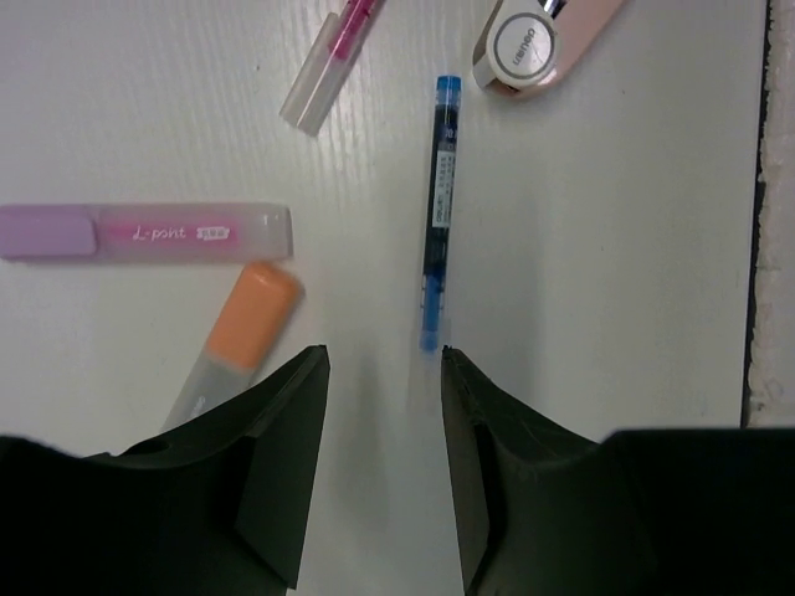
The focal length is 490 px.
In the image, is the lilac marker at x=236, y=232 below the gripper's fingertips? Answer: No.
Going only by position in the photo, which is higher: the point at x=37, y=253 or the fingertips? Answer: The point at x=37, y=253 is higher in the photo.
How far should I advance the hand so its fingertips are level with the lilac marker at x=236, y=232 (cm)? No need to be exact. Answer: 6 cm in the pointing direction.
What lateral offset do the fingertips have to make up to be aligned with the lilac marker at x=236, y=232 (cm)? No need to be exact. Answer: 6 cm to the left, roughly.
